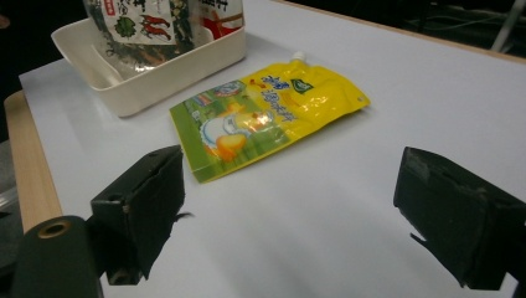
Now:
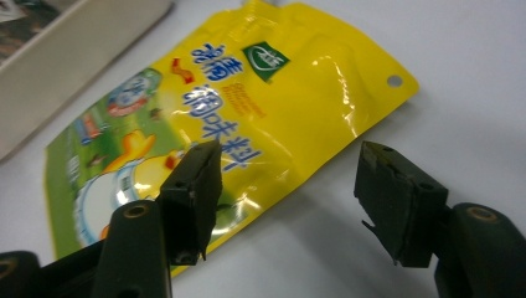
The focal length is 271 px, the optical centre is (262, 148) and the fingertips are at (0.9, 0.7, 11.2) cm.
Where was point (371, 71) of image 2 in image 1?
[351, 94]
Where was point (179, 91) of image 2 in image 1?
[258, 90]
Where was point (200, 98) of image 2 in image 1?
[269, 95]
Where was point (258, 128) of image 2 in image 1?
[296, 109]
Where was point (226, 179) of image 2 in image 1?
[282, 124]
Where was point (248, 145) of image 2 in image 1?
[292, 115]
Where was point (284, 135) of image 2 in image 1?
[309, 113]
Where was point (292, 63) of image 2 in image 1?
[314, 88]
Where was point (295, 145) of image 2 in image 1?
[314, 116]
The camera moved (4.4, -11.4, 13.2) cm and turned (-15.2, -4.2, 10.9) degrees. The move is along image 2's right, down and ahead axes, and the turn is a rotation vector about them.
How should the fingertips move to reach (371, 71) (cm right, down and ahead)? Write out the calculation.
Same point in image 1: (351, 94)
Lens distortion: small
Without the rotation = (351, 94) rotated by (15.2, 4.2, -10.9) degrees = (363, -10)
Shift in y = -10 - 71 = -81 px
Pixels from centre = -10 - 148 = -158 px
Depth = (focal length × move down - pixels from centre × move ahead) / shift = (271 × (-11.4) - (-158) × 13.2) / (-81) = (-3089.4 - (-2085.6)) / (-81) = -1003.8 / (-81) = 12.4 cm
Right of the camera = (x - centre x) × depth / focal length = (371 - 262) × 12.4 / 271 = 5.0 cm
Down from the camera = (y - centre y) × depth / focal length = (71 - 148) × 12.4 / 271 = -3.5 cm
Offset = (right, down, depth) - fingertips = (5.0, -3.5, 12.4) - (0.9, 0.7, 11.2) = (4.1, -4.2, 1.2) cm
Between the fingers? no
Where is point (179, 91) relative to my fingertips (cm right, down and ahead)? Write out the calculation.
Same point in image 1: (258, 90)
Lens distortion: small
Without the rotation = (258, 90) rotated by (15.2, 4.2, -10.9) degrees = (259, 9)
Shift in y = 9 - 91 = -82 px
Pixels from centre = 9 - 148 = -139 px
Depth = (focal length × move down - pixels from centre × move ahead) / shift = (271 × (-11.4) - (-139) × 13.2) / (-82) = (-3089.4 - (-1834.8)) / (-82) = -1254.6 / (-82) = 15.3 cm
Right of the camera = (x - centre x) × depth / focal length = (179 - 262) × 15.3 / 271 = -4.7 cm
Down from the camera = (y - centre y) × depth / focal length = (91 - 148) × 15.3 / 271 = -3.2 cm
Offset = (right, down, depth) - fingertips = (-4.7, -3.2, 15.3) - (0.9, 0.7, 11.2) = (-5.6, -3.9, 4.1) cm
Between the fingers? no
